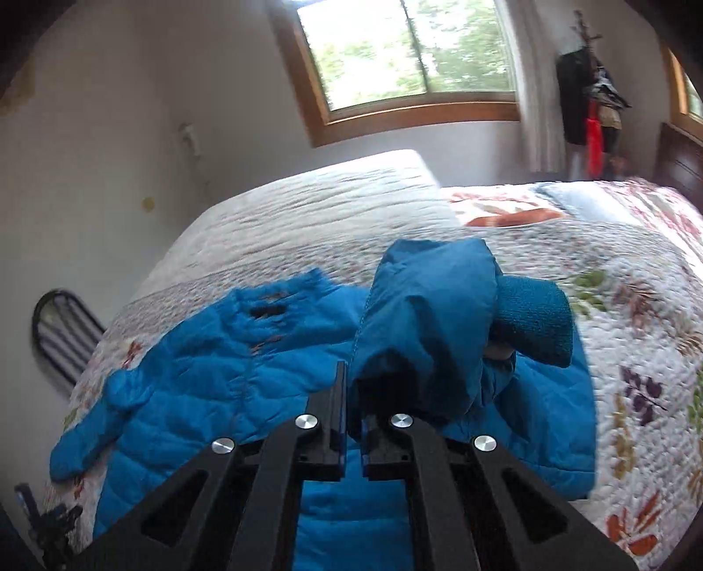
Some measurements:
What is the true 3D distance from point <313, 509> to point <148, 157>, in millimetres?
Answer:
approx. 1997 millimetres
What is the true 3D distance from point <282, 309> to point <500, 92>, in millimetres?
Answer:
approx. 2009 millimetres
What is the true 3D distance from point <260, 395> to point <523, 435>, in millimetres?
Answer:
approx. 264 millimetres
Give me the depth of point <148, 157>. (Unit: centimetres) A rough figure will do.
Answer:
approx. 121 centimetres
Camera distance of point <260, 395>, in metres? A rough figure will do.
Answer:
approx. 0.27 metres
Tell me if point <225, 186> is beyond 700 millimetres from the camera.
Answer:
yes
